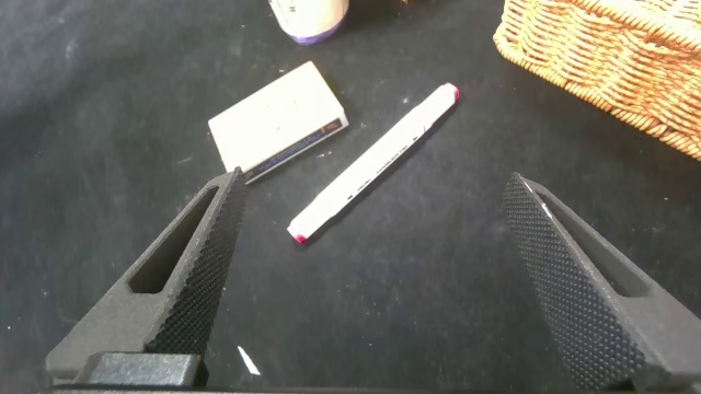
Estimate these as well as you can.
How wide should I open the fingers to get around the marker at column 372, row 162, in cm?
Edge to edge, the marker at column 372, row 162 spans 1.8cm.
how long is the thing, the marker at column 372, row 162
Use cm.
The longest side of the marker at column 372, row 162 is approximately 15.0cm.
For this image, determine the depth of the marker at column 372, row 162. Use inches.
The distance between the lens and the marker at column 372, row 162 is 9.3in.
